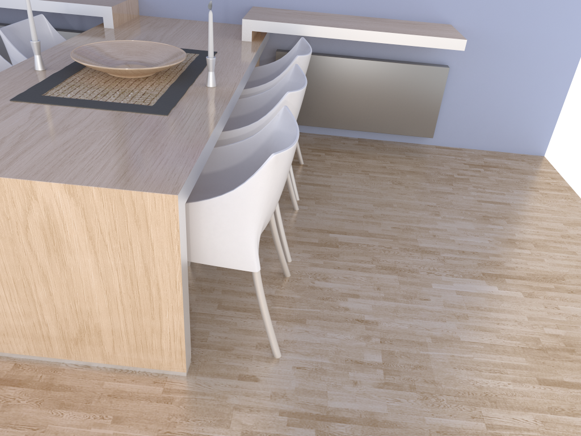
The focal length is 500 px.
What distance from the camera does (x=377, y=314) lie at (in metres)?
2.08

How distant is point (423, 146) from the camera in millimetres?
3680

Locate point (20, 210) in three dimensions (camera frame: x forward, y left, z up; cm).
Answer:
(143, 77, 2)

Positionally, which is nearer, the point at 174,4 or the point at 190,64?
the point at 190,64

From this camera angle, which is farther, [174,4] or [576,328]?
[174,4]

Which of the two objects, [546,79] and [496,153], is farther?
[496,153]

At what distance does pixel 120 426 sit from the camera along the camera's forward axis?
156 cm

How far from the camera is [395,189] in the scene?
3.05m

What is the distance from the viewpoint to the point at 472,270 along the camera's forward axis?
2.40 m

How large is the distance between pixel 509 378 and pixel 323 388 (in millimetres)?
694

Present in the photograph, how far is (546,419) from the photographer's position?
170cm

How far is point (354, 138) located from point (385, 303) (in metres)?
1.83

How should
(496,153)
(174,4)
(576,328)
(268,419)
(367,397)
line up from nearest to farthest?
(268,419)
(367,397)
(576,328)
(174,4)
(496,153)

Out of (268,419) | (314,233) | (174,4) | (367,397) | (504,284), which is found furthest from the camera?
(174,4)

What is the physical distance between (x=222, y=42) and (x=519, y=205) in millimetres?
1997

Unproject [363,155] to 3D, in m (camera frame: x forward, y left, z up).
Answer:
(3.46, -0.51, 0.43)

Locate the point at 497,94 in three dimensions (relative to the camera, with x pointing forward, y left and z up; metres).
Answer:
(3.48, -1.43, 0.85)

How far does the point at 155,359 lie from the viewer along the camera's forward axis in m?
1.71

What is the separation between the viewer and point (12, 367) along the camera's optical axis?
1.72 metres

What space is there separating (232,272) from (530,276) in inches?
55.4

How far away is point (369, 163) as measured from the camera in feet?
11.0

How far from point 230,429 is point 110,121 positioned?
1115mm

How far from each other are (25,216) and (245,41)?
1.90m
